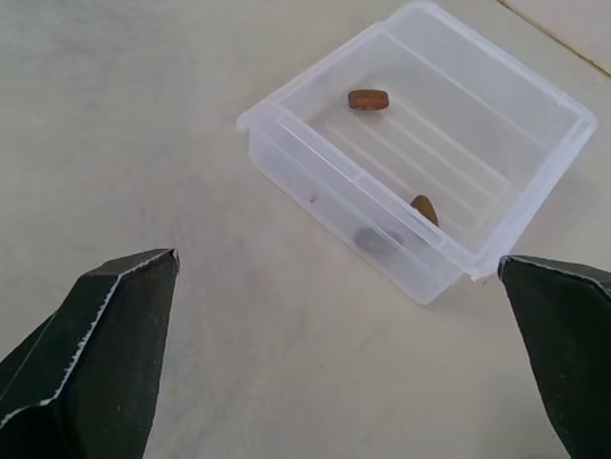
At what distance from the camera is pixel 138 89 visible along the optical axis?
226 millimetres

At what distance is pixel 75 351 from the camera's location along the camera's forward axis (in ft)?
0.204

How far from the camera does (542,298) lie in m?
0.089

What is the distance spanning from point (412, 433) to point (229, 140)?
0.134 metres

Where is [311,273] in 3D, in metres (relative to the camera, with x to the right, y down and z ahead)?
(0.002, 0.016, 0.201)

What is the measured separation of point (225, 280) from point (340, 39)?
0.149m

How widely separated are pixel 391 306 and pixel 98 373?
0.147 meters

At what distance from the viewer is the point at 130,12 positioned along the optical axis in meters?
0.248

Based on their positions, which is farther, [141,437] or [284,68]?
[284,68]

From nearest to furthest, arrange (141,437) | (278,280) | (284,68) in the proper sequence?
(141,437) < (278,280) < (284,68)

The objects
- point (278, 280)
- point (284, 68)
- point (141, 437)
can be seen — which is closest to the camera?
point (141, 437)

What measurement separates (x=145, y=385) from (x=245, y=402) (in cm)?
9.4

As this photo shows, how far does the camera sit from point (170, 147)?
0.705 ft

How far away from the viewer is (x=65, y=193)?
194 millimetres

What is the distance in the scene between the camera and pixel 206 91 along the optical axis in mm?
234

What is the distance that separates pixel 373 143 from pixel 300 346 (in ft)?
0.335

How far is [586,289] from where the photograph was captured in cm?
7.6

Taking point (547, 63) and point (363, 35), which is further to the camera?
point (547, 63)

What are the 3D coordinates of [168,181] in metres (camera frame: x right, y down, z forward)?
(-0.054, -0.019, 0.206)

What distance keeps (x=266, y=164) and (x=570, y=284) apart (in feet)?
0.478

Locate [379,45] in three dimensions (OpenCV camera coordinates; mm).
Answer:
(35, -87, 246)

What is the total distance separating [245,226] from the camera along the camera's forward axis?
0.204 m

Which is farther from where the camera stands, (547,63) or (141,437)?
(547,63)
